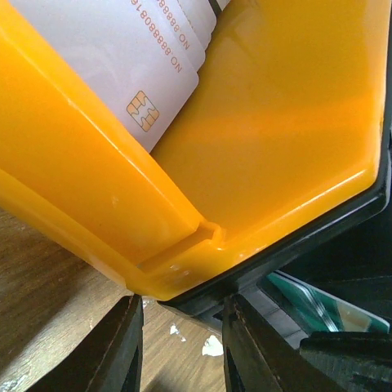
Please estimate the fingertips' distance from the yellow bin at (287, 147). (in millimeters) 56 mm
